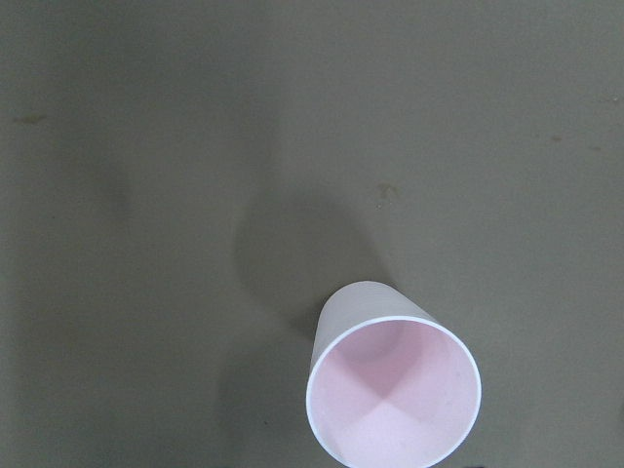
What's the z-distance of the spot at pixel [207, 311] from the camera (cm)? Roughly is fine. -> 27 centimetres
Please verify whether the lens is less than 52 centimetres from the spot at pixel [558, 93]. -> yes
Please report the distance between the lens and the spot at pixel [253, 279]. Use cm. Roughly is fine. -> 27 centimetres
